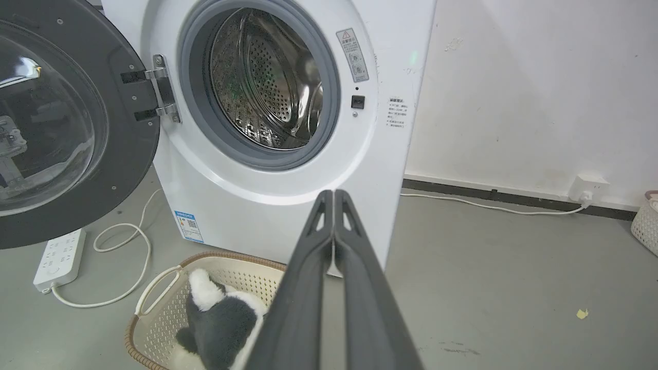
Euclidean pixel (53,279)–the white power strip at pixel (59,257) = 9.3 cm
estimated depth of the white power strip at pixel (59,257) = 69.9 cm
pixel (53,279) range from camera = 63.4 cm
nearer of pixel (128,264) and pixel (466,113) = pixel (128,264)
pixel (495,214) camera depth = 92.6 cm
lens-to-pixel (234,120) distance = 63.9 cm
